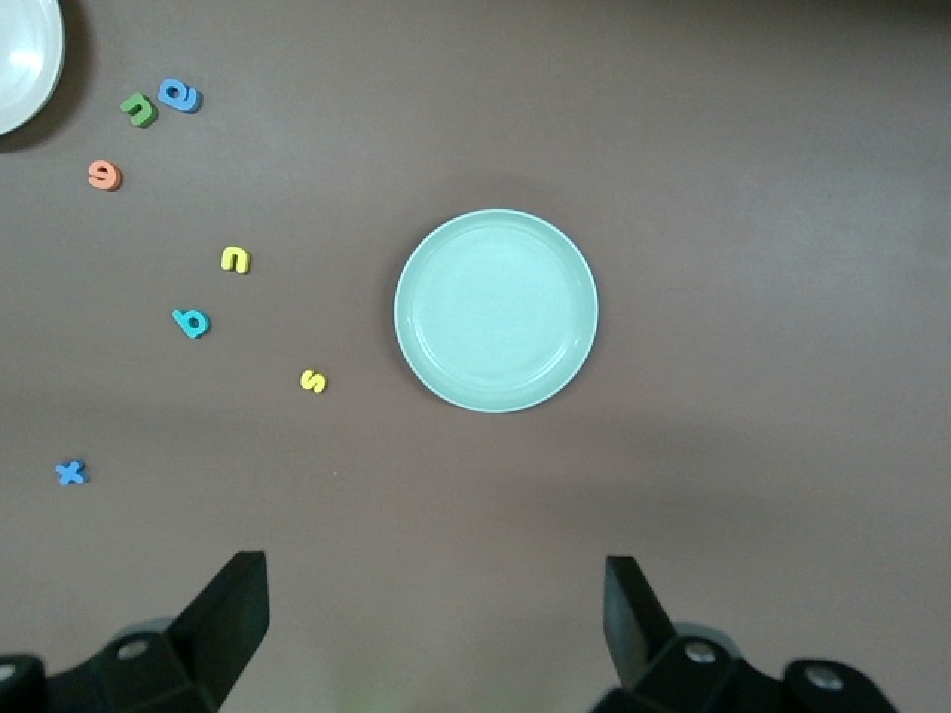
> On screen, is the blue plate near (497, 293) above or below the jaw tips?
above
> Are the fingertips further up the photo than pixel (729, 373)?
no
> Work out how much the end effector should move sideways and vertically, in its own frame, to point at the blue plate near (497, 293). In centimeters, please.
right: 3.2 cm; up: 7.7 cm
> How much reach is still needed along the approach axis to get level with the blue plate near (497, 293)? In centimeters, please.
42.2 cm
